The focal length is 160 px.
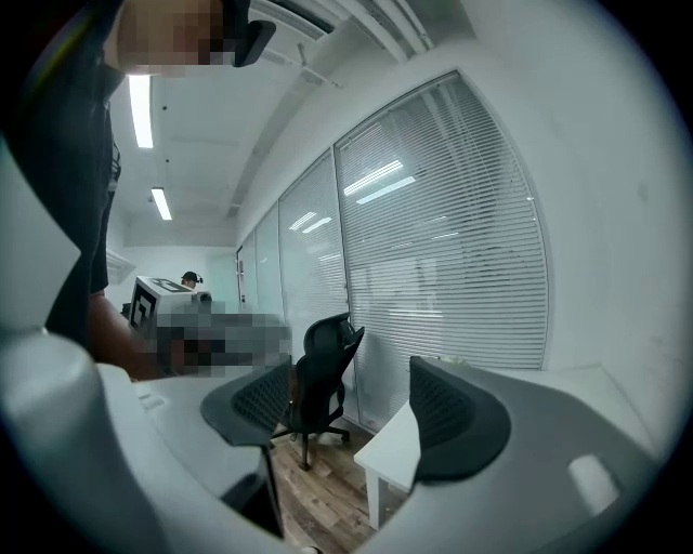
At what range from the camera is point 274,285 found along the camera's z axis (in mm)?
2144

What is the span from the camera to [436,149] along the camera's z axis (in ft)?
2.262

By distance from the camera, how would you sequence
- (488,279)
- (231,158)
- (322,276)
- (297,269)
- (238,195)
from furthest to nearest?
(238,195) → (231,158) → (297,269) → (322,276) → (488,279)

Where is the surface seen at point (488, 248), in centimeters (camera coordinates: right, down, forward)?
(63.1, -12.4, 58.6)

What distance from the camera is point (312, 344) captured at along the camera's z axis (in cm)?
72.6

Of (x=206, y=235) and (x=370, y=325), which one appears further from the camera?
(x=206, y=235)

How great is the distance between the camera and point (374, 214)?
1.003 meters

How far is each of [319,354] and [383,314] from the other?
470 millimetres

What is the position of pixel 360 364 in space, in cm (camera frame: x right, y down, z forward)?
(10.0, 65.1, 112.1)

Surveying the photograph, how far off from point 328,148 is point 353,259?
1.068 metres

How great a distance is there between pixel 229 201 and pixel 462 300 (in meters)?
4.838

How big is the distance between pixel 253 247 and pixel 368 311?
2781mm

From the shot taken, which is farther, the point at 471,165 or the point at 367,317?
the point at 367,317

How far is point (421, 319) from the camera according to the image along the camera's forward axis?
0.811 metres

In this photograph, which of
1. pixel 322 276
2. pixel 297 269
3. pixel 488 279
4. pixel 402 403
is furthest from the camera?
pixel 297 269

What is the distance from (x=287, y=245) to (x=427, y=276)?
5.115ft

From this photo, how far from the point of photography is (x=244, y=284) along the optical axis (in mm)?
3639

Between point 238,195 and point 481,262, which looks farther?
point 238,195

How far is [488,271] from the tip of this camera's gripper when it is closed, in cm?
80.1

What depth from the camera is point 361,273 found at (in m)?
1.094

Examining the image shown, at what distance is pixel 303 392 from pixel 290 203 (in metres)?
1.836

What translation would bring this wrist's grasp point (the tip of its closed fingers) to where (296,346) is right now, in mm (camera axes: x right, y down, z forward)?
(-579, 770, 1666)

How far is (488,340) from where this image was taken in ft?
1.880

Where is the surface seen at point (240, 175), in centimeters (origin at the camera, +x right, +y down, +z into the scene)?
(-214.2, -204.1, 267.1)

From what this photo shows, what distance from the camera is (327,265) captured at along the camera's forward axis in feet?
4.310

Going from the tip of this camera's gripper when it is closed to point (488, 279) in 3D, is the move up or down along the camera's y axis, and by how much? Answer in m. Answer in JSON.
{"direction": "up", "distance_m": 0.037}

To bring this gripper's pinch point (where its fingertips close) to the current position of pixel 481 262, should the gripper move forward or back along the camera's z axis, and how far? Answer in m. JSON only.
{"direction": "forward", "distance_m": 0.505}
